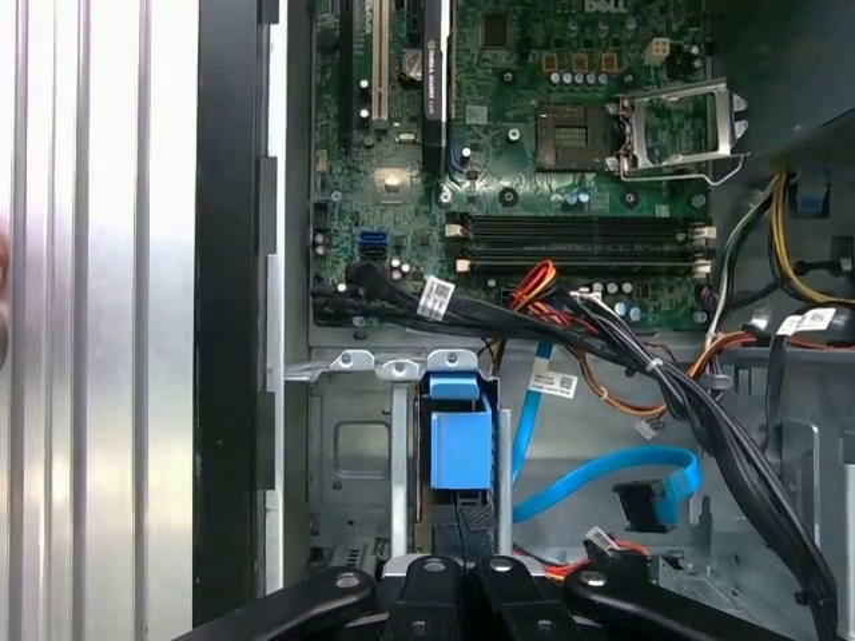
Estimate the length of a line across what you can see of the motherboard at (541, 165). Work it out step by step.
Actual size ~ 22.6 cm
Edges: (314, 165), (691, 165)
Size in the image = 691 - 314 = 377 px
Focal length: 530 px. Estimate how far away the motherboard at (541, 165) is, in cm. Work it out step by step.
Distance = focal length * actual size / size in the image = 530 * 22.6 / 377 = 31.8 cm
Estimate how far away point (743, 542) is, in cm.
29.7
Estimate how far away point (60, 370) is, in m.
0.340
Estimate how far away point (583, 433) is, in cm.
34.0
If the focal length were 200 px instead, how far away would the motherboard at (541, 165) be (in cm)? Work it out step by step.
Distance = focal length * actual size / size in the image = 200 * 22.6 / 377 = 12.0 cm
